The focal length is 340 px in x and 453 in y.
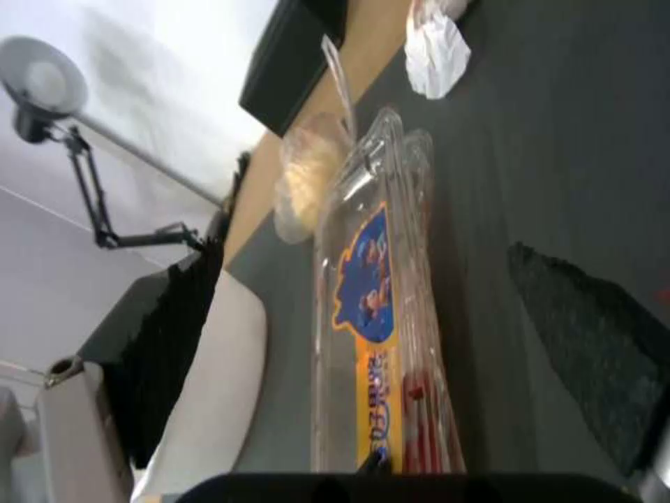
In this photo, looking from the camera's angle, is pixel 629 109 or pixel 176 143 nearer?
pixel 629 109

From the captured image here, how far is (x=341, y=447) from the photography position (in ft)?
0.65

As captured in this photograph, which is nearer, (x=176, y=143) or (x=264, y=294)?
(x=264, y=294)

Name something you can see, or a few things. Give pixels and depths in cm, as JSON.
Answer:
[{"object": "box", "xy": [370, 279], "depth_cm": 21.9}]

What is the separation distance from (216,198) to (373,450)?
100.2 cm

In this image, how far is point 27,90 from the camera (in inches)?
23.83

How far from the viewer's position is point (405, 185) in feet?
0.77

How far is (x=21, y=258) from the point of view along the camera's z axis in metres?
1.02

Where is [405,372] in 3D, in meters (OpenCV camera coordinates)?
(0.035, 0.047, 0.174)

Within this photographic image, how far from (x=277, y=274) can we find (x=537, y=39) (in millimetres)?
335

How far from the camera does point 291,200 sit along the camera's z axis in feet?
1.18

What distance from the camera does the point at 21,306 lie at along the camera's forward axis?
38.85 inches

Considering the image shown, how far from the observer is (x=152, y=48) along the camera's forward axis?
73.7cm

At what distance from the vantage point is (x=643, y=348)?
0.07m

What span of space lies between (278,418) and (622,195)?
0.30m

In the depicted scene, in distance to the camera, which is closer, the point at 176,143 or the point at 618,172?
the point at 618,172

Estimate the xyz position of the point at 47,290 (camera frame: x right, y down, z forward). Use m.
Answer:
(-0.892, 0.092, 1.040)

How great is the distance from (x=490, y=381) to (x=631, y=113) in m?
0.12
